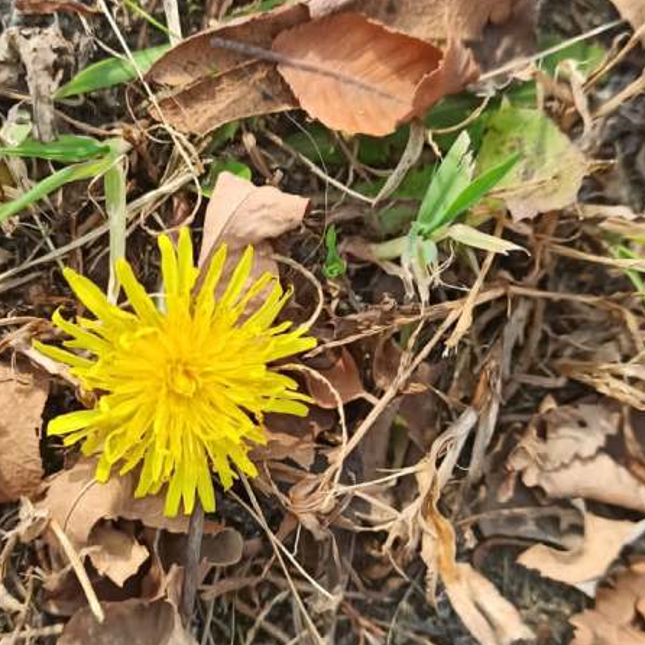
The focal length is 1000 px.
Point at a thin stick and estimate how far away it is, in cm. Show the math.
Position in the image: (191, 566)
Endpoints: (185, 626), (197, 511)
Size in the image = sqrt((197 - 185)**2 + (626 - 511)**2) = 116 px
Actual size ~ 1.8 cm
Distance = focal length * actual size / size in the image = 1000 * 1.8 / 116 = 15.5 cm
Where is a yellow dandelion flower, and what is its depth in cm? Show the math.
Position in the image: (178, 375)
Endpoints: (106, 479), (248, 250)
Size in the image = sqrt((248 - 106)**2 + (479 - 250)**2) = 269 px
Actual size ~ 3.9 cm
Distance = focal length * actual size / size in the image = 1000 * 3.9 / 269 = 14.5 cm
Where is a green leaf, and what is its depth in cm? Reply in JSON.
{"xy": [28, 201], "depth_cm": 15.3}
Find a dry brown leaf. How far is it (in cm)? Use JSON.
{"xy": [363, 0], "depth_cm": 16.1}
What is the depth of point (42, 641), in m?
0.162
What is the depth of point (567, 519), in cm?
17.5
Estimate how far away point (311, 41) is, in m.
0.159
